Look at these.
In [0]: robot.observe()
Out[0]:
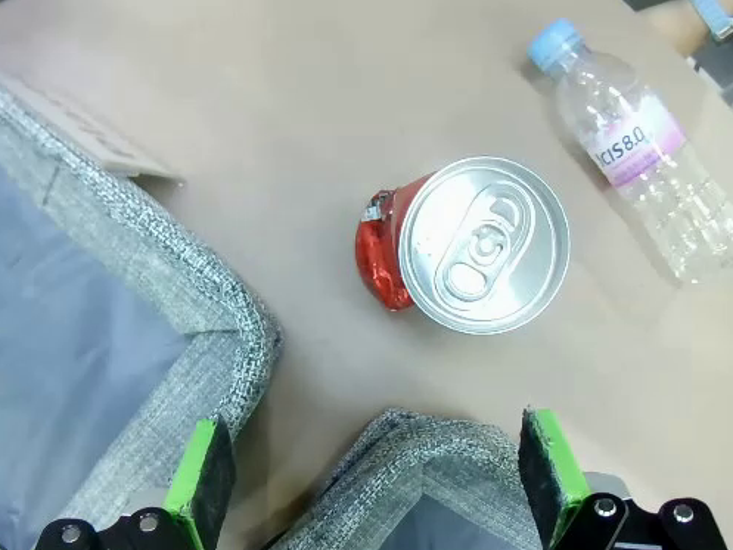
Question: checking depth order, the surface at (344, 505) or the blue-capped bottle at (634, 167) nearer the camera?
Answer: surface at (344, 505)

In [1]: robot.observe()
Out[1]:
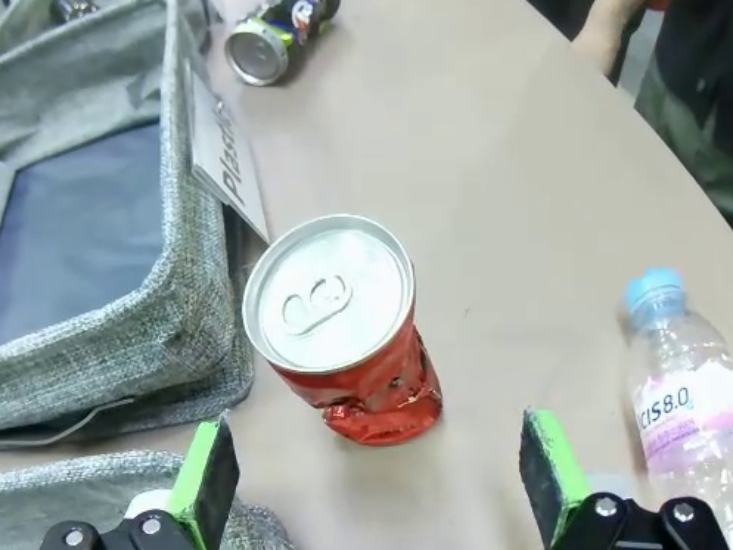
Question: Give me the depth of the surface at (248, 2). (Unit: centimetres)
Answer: 55.1

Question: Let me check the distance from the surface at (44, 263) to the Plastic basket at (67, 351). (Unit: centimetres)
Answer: 17.0

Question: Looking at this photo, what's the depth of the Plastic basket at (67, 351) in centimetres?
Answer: 18.9

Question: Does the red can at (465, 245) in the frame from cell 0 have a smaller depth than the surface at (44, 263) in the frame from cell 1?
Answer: yes

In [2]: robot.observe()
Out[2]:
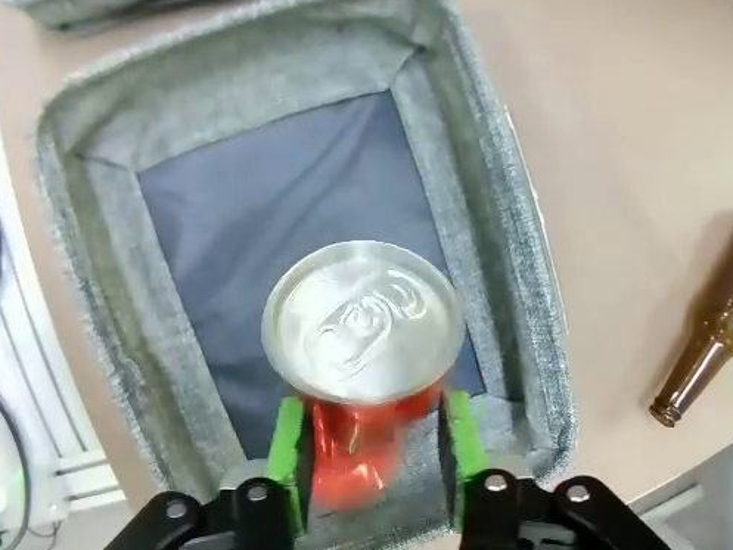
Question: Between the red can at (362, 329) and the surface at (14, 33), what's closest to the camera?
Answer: red can at (362, 329)

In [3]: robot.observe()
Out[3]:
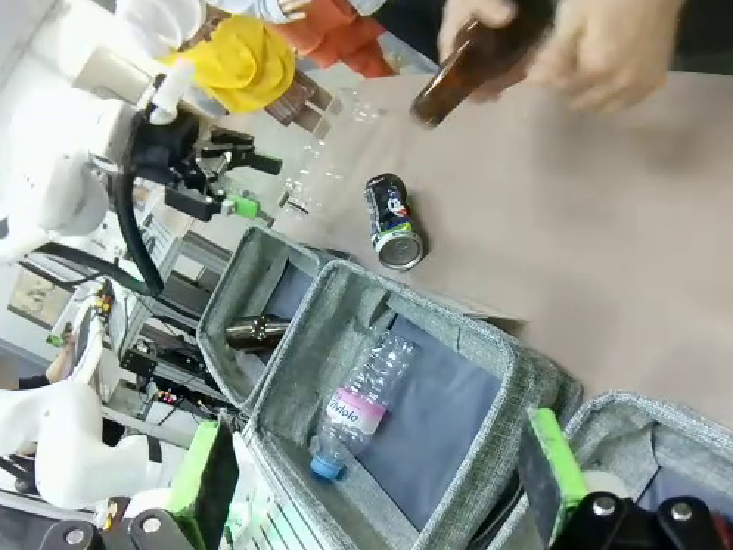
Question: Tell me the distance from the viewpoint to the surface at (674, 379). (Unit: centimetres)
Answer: 34.7

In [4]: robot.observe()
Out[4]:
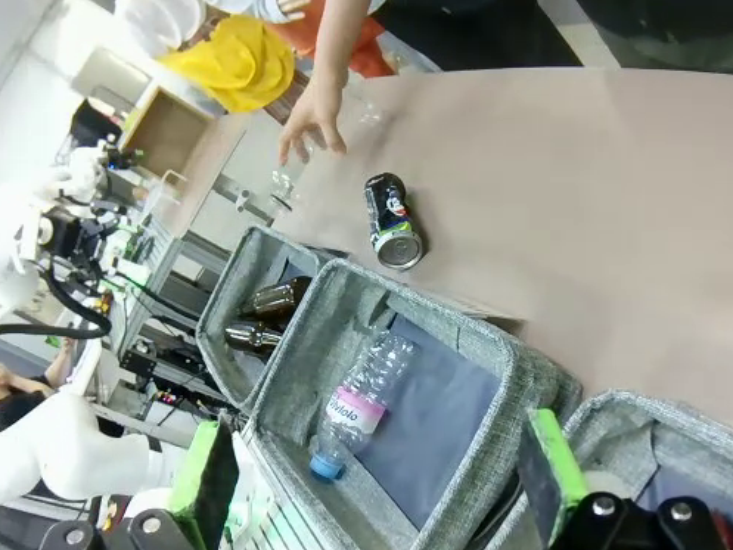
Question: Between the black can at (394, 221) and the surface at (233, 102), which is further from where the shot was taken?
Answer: surface at (233, 102)

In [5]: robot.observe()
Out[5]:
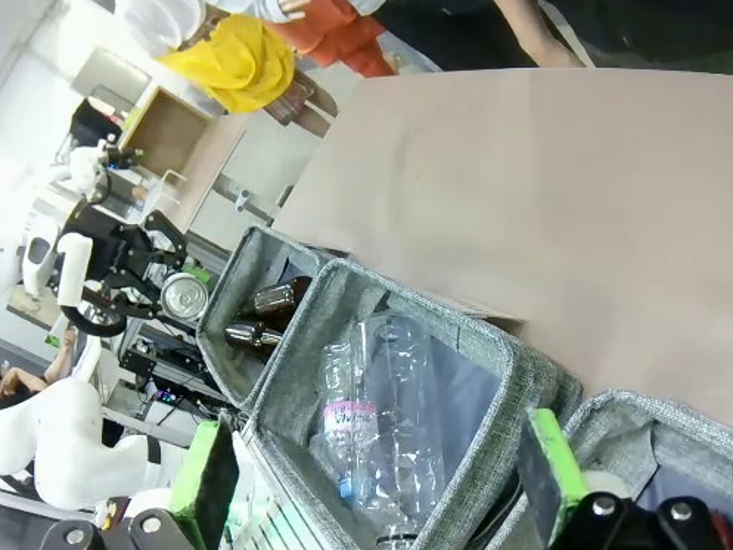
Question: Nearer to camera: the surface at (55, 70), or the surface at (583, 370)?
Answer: surface at (583, 370)

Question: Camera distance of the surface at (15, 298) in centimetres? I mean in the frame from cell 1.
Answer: 30.4

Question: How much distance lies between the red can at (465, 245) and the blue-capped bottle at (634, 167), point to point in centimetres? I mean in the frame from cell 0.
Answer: 16.4

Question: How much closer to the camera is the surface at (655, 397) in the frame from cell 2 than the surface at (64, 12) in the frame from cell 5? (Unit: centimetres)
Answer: 363.0

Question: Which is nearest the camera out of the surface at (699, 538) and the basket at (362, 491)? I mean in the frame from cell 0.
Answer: surface at (699, 538)

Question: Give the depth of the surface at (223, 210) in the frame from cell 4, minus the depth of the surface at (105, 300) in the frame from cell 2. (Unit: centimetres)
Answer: 181.3

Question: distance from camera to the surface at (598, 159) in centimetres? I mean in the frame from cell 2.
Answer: 34.5

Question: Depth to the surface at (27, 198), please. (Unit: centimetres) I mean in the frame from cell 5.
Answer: 53.0

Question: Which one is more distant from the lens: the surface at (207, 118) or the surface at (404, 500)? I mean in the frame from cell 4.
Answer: surface at (207, 118)

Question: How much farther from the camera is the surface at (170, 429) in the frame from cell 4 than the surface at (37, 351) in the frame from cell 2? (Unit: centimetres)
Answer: 178.5

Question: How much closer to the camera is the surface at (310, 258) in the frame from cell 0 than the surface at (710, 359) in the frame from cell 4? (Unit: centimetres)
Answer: 7.0

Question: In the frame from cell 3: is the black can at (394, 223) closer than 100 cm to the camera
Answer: yes

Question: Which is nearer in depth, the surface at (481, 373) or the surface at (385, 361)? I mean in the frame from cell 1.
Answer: surface at (385, 361)

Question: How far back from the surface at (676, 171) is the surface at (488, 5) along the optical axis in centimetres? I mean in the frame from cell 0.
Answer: 4.7

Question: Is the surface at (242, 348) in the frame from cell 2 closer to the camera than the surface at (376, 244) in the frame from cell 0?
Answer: no

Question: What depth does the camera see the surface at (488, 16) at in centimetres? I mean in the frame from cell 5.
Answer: 102.9

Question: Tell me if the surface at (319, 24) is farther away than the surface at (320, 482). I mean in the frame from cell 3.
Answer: yes

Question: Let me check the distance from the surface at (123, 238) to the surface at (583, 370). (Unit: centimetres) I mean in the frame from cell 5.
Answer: 50.1

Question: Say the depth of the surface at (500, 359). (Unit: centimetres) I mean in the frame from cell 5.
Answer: 44.0

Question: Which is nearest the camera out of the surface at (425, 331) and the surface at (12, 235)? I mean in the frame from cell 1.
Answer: surface at (425, 331)

